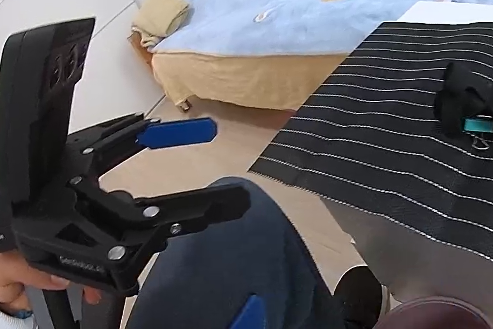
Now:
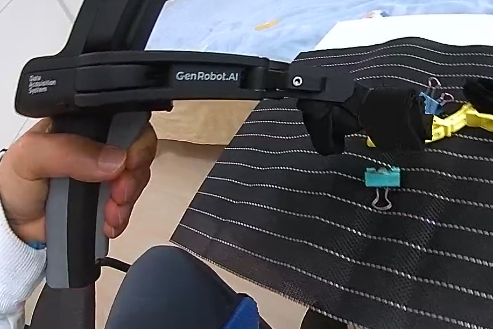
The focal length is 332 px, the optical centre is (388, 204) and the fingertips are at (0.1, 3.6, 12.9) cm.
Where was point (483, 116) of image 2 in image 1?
out of view
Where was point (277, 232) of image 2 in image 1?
[379, 165]
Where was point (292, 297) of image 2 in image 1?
[398, 220]
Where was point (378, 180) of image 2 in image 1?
[478, 129]
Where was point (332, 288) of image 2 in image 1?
[436, 215]
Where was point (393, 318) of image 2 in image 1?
out of view
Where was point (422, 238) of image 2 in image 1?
out of view
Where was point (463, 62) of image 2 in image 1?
out of view
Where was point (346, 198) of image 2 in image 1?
[448, 142]
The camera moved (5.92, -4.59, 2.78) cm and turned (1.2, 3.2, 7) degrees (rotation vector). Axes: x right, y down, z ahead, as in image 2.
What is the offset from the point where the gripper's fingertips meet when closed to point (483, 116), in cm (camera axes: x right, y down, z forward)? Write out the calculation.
Match in image 1: out of view, so can't triangulate
Depth ≈ 24.6 cm
Right of the camera ≈ 7.4 cm
Down from the camera ≈ -6.9 cm
Offset = (right, down, depth) − fingertips = (7.4, -6.9, 24.6) − (0.1, 3.6, 12.9) = (7.3, -10.5, 11.7) cm
Would the fingertips close on that exact spot? no
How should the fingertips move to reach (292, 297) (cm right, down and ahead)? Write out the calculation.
Match in image 1: (398, 220)
Lens distortion: small
With the camera's turn undone = (398, 220) rotated by (-1.2, -3.2, -7) degrees = (382, 227)
Disparity in x = 382 − 292 = 90 px
Pixels from centre = 382 − 388 = -6 px
Depth = (focal length × move right − pixels from centre × move ahead) ÷ disparity = (332 × 5.92 − (-6) × 2.78) ÷ 90 = (1965.44 − (-16.68)) ÷ 90 = 1982.12 ÷ 90 = 22.0 cm
Right of the camera ≈ -6.8 cm
Down from the camera ≈ 6.5 cm
Offset = (right, down, depth) − fingertips = (-6.8, 6.5, 22.0) − (0.1, 3.6, 12.9) = (-6.9, 2.9, 9.1) cm
Would the fingertips close on that exact spot? no
